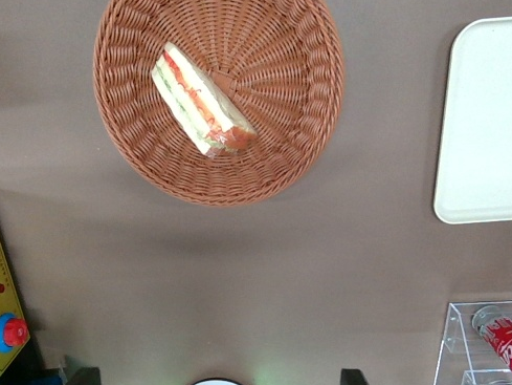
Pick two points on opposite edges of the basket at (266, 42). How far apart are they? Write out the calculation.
Real span ~ 28.9 cm
Edges: (96, 96), (340, 96)
Apparent span = 340 - 96 = 244 px
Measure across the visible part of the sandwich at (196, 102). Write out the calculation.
Real span ~ 5.7 cm
Edges: (177, 119), (217, 86)
Apparent span = sqrt((217 - 177)**2 + (119 - 86)**2) = 52 px
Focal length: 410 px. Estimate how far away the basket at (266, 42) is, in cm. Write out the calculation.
Depth = focal length * real span / apparent span = 410 * 28.9 / 244 = 48.6 cm
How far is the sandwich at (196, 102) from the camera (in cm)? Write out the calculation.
Depth = focal length * real span / apparent span = 410 * 5.7 / 52 = 44.9 cm
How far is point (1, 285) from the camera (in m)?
0.60
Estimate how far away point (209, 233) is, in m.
0.61
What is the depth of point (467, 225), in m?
0.61
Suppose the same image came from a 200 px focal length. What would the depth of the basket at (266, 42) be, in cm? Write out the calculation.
Depth = focal length * real span / apparent span = 200 * 28.9 / 244 = 23.7 cm
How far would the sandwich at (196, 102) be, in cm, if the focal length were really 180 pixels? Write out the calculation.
Depth = focal length * real span / apparent span = 180 * 5.7 / 52 = 19.7 cm
